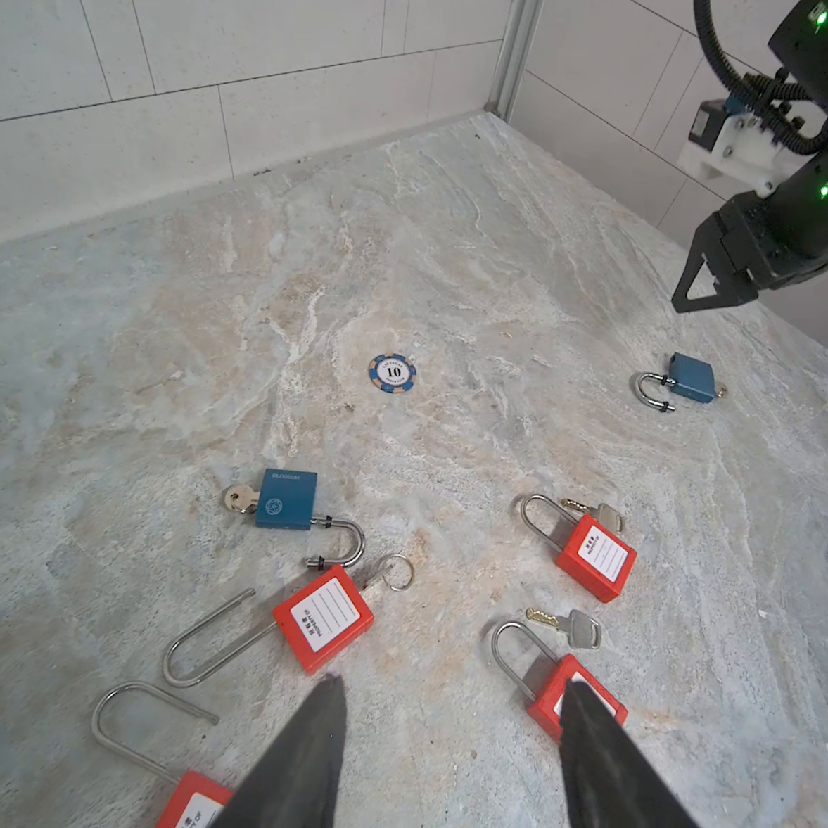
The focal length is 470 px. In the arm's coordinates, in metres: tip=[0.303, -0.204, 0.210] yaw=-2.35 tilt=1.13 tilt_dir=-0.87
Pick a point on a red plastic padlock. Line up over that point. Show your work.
Red plastic padlock: at (201, 797)
Going straight down, the gripper lands at: (369, 778)
Error right in the image ≈ -0.077 m
Error up in the image ≈ -0.009 m
Image right, in the arm's axes = (cos(yaw), sin(yaw)) = (cos(-2.35), sin(-2.35)) = (-0.703, -0.711)
Image up, in the arm's axes = (-sin(yaw), cos(yaw)) = (0.711, -0.703)
Move = error right × image right + error up × image up = -0.077 × (-0.703, -0.711) + (-0.009) × (0.711, -0.703) = (0.048, 0.061) m
Goal = tip + move = (0.303, -0.204) + (0.048, 0.061) = (0.351, -0.143) m
Length of the move = √(0.048² + 0.061²) = 0.078 m
Lined up before the move (within 0.02 m)? 0.078 ≥ 0.02, so no
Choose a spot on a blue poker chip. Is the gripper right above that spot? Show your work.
Blue poker chip: at (393, 372)
Going straight down, the gripper lands at: (369, 778)
Error right in the image ≈ -0.008 m, ignoring height (the point only appears right of the landing spot because of the viewpoint)
Error up in the image ≈ 0.266 m
Image right, in the arm's axes = (cos(yaw), sin(yaw)) = (cos(-2.35), sin(-2.35)) = (-0.703, -0.711)
Image up, in the arm's axes = (-sin(yaw), cos(yaw)) = (0.711, -0.703)
Move = error right × image right + error up × image up = -0.008 × (-0.703, -0.711) + 0.266 × (0.711, -0.703) = (0.195, -0.181) m
Goal = tip + move = (0.303, -0.204) + (0.195, -0.181) = (0.498, -0.385) m
Length of the move = √(0.195² + (-0.181)²) = 0.266 m
Lined up (within 0.02 m)? 0.266 ≥ 0.02, so no
